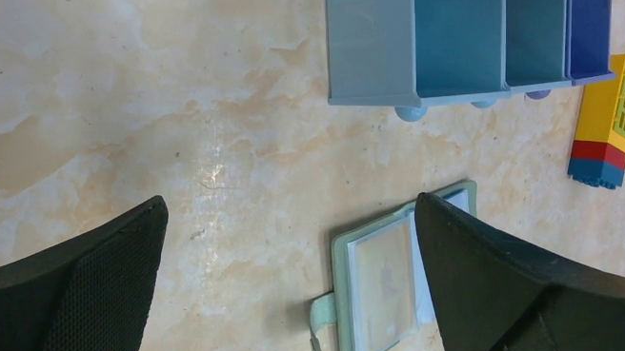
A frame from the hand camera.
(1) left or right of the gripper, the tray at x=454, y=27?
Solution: right
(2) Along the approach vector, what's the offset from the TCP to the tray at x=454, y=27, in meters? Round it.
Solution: 0.14
